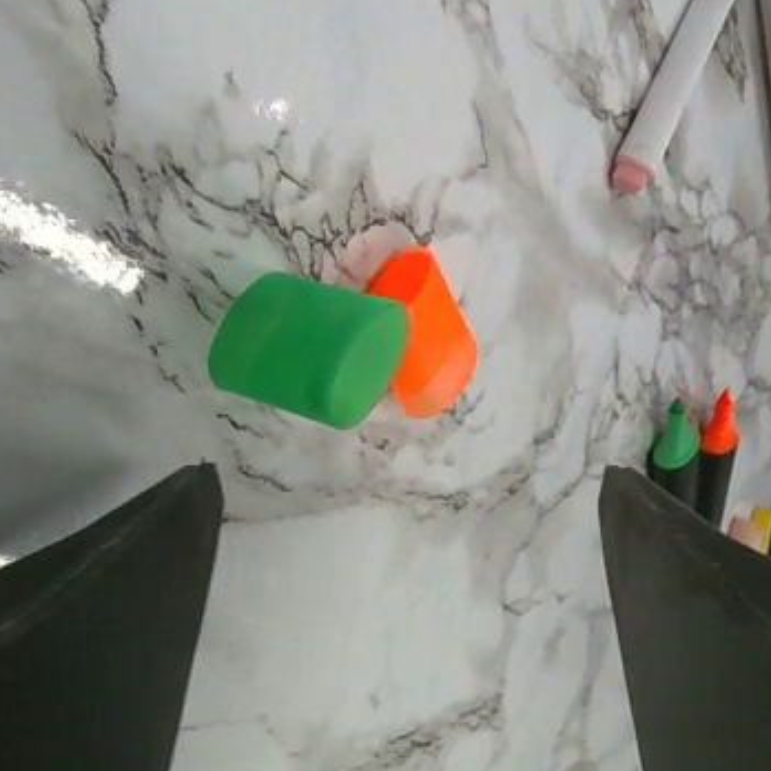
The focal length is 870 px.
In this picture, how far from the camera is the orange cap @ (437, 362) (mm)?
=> I'd estimate 197 mm.
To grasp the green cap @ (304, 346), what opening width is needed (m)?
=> My estimate is 0.033 m.
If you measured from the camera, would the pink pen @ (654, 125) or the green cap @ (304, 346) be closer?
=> The green cap is the nearer one.
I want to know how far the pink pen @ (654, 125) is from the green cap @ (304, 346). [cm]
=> About 17.2 cm.
